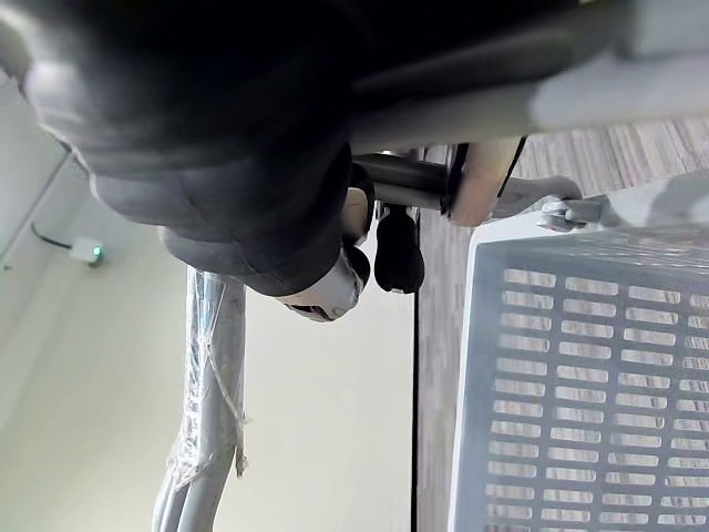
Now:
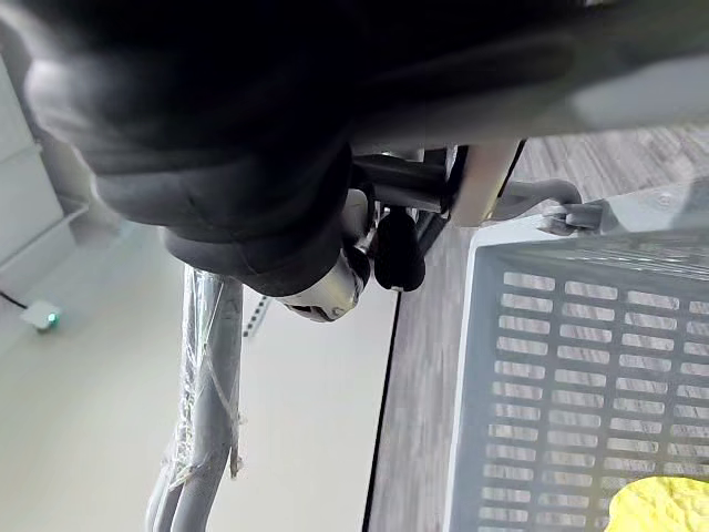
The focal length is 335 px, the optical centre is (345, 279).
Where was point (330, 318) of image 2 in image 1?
on the gripper
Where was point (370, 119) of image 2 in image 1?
on the gripper
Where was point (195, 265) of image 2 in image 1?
on the gripper
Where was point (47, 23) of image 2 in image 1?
on the gripper
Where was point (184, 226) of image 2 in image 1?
on the gripper
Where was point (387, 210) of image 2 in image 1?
moved
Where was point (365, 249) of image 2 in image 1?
on the gripper
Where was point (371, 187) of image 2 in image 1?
on the gripper
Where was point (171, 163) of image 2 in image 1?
on the gripper
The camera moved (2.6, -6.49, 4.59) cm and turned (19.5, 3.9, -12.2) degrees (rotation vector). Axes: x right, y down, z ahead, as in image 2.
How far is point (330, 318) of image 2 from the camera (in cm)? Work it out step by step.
Match in image 1: it moves with the camera, so can't triangulate
Estimated depth ≈ 11.3 cm
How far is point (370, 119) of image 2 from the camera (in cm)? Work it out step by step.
Match in image 1: it moves with the camera, so can't triangulate
Estimated depth ≈ 6.4 cm
